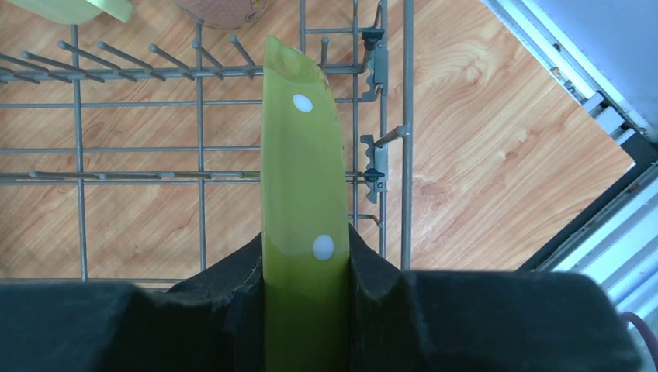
> Length of the straight line joining the edge-on lime-green white-dotted plate seen at (303, 178) and the table seen at (496, 139)? A rough figure will do. Spell it out.
twenty-eight centimetres
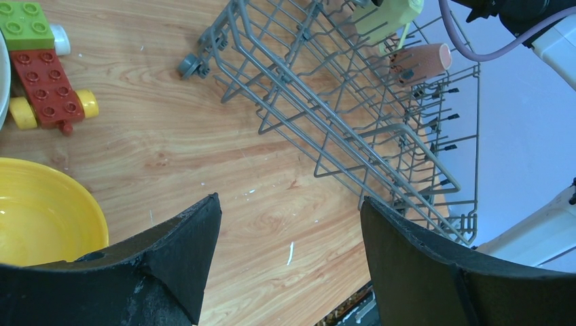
> Length of the straight line joining the pale-green mug seen at (390, 16) and the yellow bowl seen at (41, 211)? A rough figure will do. Spell it out.
fifty-six centimetres
